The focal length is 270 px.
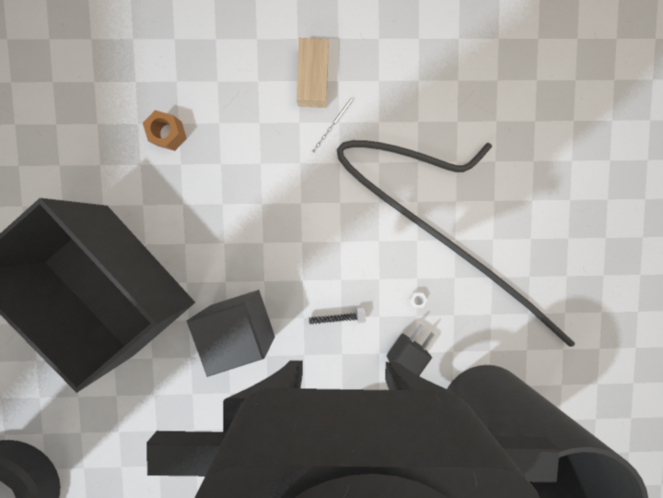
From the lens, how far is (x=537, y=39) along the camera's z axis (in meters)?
0.23

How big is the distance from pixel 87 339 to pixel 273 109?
24.2cm

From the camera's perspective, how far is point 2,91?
22.7 centimetres

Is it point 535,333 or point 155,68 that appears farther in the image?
point 535,333

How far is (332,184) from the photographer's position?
0.24 meters

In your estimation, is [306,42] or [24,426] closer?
[306,42]

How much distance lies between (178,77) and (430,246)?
26.1 centimetres

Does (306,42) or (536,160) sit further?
(536,160)

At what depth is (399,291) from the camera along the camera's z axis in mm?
245

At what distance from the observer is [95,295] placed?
0.24 metres

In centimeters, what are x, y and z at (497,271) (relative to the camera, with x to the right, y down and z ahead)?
(15.1, 2.0, 24.6)

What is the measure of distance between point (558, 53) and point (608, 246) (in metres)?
0.18

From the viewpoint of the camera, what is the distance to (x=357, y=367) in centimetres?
24.9

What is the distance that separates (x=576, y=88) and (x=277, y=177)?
27.2 cm

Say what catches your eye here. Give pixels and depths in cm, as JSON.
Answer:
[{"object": "plug", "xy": [411, 351], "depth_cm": 22.6}, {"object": "bin", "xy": [78, 291], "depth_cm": 23.7}, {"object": "nut", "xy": [421, 302], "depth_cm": 24.3}, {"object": "block", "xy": [232, 333], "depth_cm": 19.9}, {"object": "mug", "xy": [545, 420], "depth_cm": 17.9}, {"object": "bolt", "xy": [340, 317], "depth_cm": 23.7}]

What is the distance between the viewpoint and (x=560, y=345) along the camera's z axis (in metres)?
0.25

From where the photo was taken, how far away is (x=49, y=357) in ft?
0.62

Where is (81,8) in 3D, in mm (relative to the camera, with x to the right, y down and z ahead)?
(-207, -198, 224)
